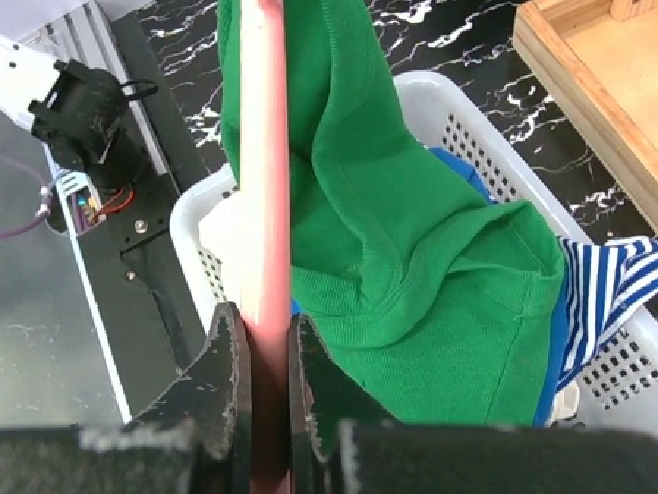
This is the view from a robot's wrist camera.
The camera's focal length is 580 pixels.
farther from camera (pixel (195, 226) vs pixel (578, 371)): Pixel (195, 226)
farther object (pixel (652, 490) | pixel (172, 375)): Pixel (172, 375)
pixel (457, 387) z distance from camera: 34.0 centimeters
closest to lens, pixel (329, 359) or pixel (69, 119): Pixel (329, 359)
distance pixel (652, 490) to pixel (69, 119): 54.4 centimeters
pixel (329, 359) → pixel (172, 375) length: 45.2 centimeters
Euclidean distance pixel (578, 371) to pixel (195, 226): 31.0 centimeters
